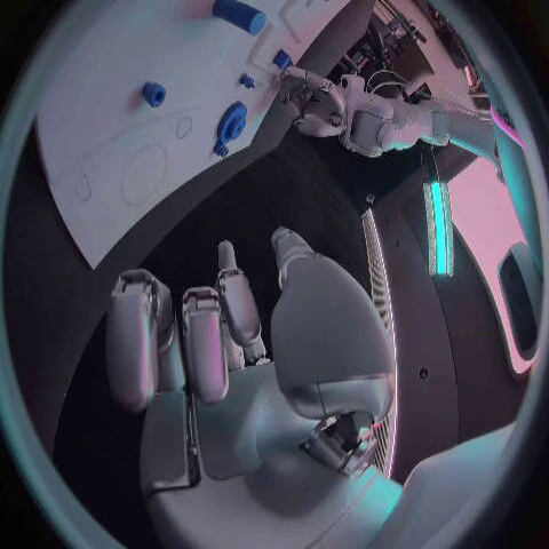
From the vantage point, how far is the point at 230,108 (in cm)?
17.2

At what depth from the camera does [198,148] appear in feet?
0.59

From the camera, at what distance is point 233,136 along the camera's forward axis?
210mm

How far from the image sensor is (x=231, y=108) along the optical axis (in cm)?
17.2

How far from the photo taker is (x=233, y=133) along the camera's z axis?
0.20 metres

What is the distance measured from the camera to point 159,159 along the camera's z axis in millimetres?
127

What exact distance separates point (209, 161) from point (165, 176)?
10.7cm

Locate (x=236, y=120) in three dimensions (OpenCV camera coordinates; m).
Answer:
(-0.054, -0.189, 0.190)

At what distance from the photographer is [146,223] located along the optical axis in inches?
7.39

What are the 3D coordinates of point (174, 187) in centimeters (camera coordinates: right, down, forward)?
(-14.5, -10.3, 18.9)

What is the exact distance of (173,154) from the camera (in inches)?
5.64

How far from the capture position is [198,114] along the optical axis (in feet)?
0.44

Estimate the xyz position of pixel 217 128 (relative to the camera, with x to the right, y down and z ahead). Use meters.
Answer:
(-0.081, -0.176, 0.186)
